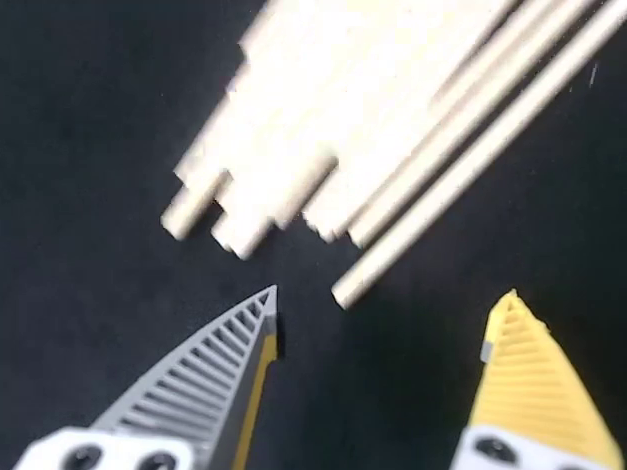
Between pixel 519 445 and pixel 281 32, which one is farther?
pixel 281 32

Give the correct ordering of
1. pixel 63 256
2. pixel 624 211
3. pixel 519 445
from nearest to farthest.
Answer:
pixel 519 445 → pixel 624 211 → pixel 63 256

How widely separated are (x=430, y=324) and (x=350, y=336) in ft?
0.087

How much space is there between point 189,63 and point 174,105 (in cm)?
1.8

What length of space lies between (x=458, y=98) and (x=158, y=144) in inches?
4.49

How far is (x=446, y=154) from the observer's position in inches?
6.03

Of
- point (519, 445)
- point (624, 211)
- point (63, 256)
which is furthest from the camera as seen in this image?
point (63, 256)

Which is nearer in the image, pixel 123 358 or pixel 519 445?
pixel 519 445

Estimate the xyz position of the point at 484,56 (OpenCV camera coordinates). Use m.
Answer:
(0.057, -0.060, 0.154)

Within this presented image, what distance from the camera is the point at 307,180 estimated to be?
0.524 ft

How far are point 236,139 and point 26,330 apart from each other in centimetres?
11.4

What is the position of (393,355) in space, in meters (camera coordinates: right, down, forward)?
(0.026, 0.039, 0.150)

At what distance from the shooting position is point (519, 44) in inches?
5.99

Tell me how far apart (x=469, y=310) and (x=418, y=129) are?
6.2cm

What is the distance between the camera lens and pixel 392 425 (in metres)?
0.147

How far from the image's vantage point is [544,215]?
0.484 ft

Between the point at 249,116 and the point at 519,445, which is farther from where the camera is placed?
the point at 249,116

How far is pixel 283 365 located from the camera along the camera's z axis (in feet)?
0.512

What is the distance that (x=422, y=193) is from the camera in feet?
0.507

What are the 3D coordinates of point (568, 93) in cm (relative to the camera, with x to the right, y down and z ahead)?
(8.4, -4.7, 15.2)

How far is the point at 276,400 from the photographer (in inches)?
6.09

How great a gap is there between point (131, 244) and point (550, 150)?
0.503 feet

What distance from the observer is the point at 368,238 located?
157 mm
